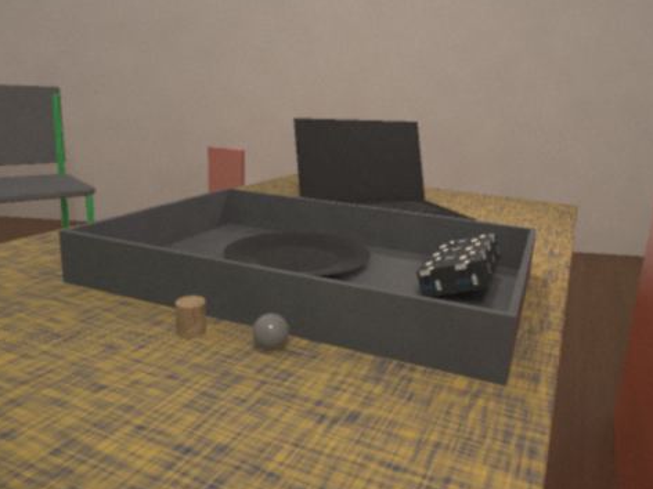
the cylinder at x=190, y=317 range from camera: 60.1 centimetres.
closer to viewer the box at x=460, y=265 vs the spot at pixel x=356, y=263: The box at x=460, y=265.
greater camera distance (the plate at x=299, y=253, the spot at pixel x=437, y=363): The plate at x=299, y=253.
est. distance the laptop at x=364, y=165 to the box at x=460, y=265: 66.7 centimetres.
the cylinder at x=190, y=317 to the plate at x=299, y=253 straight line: 33.2 centimetres.
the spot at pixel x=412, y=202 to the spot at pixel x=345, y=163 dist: 20.0 centimetres.
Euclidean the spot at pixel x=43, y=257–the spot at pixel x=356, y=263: 49.3 centimetres.
